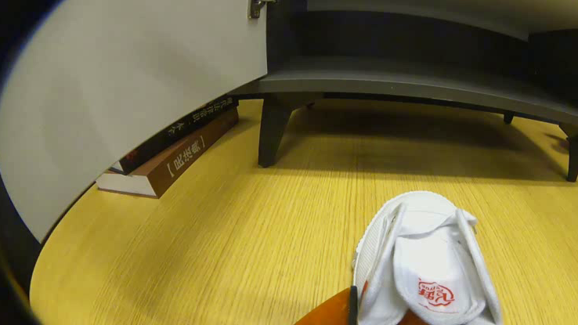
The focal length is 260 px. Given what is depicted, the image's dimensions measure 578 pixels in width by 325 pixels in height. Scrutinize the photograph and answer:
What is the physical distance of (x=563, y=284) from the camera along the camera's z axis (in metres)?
0.084

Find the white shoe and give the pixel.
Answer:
(430, 275)

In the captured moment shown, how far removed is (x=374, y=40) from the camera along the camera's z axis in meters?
0.410

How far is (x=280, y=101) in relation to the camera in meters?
0.277

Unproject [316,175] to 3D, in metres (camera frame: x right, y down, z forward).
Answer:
(0.032, 0.017, 0.295)

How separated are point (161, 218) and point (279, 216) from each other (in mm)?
147

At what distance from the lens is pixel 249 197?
27.5cm

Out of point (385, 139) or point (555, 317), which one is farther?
point (385, 139)

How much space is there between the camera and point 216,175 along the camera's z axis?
0.327m

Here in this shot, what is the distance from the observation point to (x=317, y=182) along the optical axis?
282 mm

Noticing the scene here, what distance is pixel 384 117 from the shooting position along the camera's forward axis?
42.9 cm

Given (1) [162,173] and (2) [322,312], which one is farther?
(1) [162,173]

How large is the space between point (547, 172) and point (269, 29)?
432 mm

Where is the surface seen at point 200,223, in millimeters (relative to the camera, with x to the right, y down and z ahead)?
(-98, 68, 248)

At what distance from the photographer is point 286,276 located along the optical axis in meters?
0.178

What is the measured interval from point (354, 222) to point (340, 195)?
4.5 cm

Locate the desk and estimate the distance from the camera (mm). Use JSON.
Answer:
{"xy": [199, 251], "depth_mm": 213}

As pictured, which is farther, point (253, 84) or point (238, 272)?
point (253, 84)

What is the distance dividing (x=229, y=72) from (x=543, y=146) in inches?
20.45
